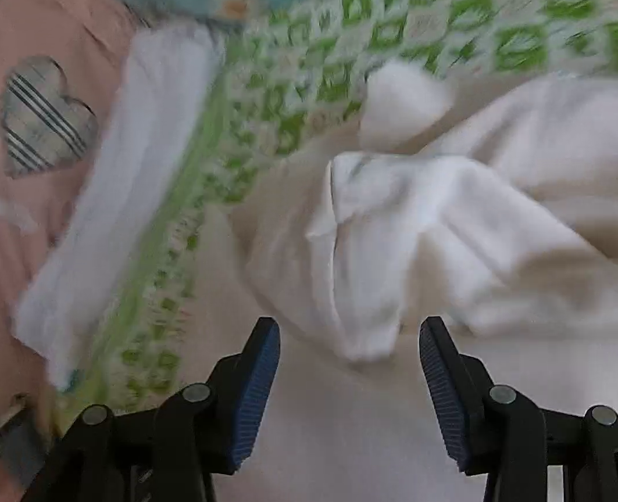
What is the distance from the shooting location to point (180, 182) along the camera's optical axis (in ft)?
1.505

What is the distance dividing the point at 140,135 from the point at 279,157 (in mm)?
338

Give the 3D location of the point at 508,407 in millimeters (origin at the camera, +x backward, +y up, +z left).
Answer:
(-67, -37, -44)

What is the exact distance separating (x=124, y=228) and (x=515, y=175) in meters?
0.487

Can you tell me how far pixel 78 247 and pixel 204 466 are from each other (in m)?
0.574

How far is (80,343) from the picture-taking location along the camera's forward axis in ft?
1.432

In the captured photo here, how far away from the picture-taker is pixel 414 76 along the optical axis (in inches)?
7.18

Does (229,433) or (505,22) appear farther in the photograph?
(505,22)

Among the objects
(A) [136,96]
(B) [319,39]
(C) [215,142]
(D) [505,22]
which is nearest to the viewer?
(D) [505,22]

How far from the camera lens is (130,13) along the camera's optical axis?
505 mm

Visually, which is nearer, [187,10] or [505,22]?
[505,22]

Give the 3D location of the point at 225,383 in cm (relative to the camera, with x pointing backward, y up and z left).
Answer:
(-8.6, -3.4, 2.2)

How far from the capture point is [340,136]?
25.3 cm

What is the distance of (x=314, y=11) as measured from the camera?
13.20 inches

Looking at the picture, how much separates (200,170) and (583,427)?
44.4 centimetres

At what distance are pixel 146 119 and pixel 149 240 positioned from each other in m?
0.220

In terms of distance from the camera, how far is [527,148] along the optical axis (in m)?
0.131

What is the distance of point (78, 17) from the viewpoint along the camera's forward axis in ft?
1.444

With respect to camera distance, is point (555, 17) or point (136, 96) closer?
point (555, 17)

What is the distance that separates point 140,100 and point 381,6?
444mm

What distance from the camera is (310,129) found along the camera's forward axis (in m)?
0.294

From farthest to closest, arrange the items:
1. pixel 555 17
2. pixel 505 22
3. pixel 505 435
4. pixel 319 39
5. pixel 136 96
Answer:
pixel 136 96, pixel 319 39, pixel 505 22, pixel 555 17, pixel 505 435

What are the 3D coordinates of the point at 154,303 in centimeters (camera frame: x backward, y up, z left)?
(-37.0, -5.9, 17.2)
